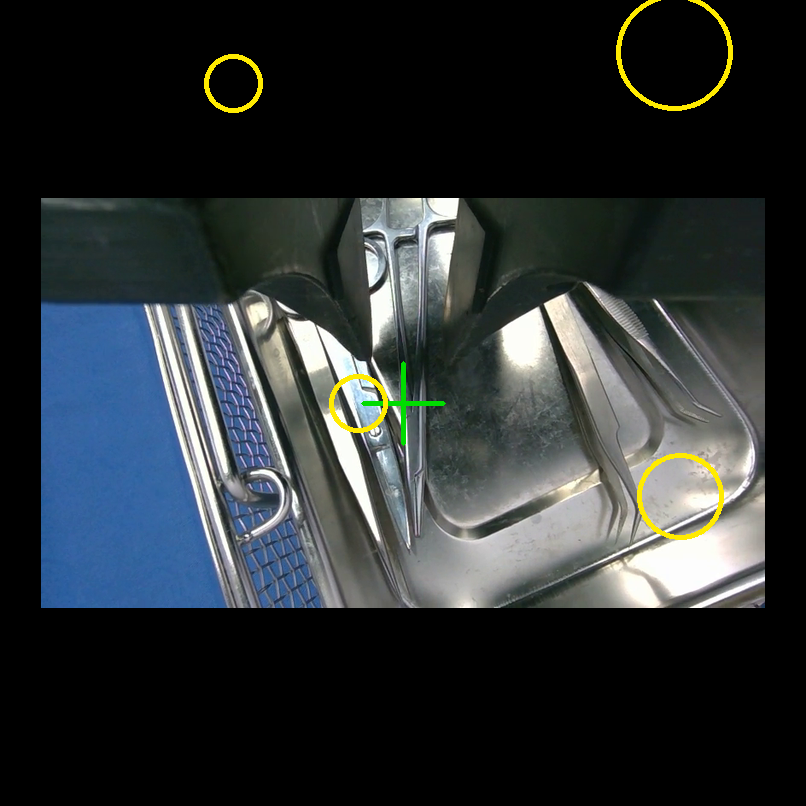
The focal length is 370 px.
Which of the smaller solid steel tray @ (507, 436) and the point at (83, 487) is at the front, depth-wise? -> the smaller solid steel tray @ (507, 436)
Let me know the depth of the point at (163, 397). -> about 18 centimeters
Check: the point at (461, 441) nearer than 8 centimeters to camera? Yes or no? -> no
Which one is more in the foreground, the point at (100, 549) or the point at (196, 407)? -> the point at (196, 407)
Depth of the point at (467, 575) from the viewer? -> about 14 centimeters
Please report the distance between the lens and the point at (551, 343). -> about 15 centimeters
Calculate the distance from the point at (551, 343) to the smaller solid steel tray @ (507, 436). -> about 4 centimeters
